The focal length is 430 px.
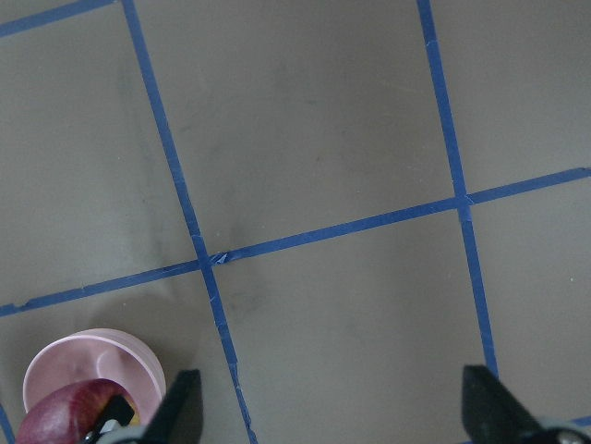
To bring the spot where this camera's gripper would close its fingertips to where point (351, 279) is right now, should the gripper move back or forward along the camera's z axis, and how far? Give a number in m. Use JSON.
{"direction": "forward", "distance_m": 0.229}

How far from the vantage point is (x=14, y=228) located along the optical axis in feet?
1.283

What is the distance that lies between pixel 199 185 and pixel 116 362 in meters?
0.191

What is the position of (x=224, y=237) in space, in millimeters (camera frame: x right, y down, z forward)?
(-65, 12, 386)

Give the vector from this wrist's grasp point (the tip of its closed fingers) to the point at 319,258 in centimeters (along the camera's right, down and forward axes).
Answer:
(0.9, -2.6, 22.6)

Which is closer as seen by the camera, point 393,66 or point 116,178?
point 393,66

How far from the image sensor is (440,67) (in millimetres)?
356

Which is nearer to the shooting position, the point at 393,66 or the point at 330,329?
the point at 393,66

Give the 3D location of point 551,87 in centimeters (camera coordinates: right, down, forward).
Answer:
(21.2, -11.3, 35.5)

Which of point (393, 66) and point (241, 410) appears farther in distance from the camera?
point (241, 410)

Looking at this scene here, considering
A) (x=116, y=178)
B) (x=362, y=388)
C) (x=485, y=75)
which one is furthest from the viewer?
(x=362, y=388)

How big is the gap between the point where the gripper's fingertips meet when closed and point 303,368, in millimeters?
258

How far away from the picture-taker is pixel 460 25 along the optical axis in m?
0.349

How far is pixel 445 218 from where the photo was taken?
37.7cm

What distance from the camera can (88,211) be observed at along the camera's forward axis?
38.6 cm

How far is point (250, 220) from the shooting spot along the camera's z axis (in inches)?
15.07

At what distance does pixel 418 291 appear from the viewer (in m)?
0.389

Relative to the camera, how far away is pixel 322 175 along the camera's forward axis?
37.4cm

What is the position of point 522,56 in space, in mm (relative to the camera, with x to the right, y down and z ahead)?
(186, -137, 352)

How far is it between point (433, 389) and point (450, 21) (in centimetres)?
32.7

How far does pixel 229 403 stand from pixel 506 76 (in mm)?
386

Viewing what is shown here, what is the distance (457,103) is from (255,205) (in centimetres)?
19.3

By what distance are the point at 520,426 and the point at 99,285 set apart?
376 mm

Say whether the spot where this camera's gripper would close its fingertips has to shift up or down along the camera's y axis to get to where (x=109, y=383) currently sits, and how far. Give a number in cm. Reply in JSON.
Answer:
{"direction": "down", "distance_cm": 7.0}

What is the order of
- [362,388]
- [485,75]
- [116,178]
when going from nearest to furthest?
[485,75] → [116,178] → [362,388]

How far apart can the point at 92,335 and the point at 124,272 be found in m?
0.064

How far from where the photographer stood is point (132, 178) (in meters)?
0.379
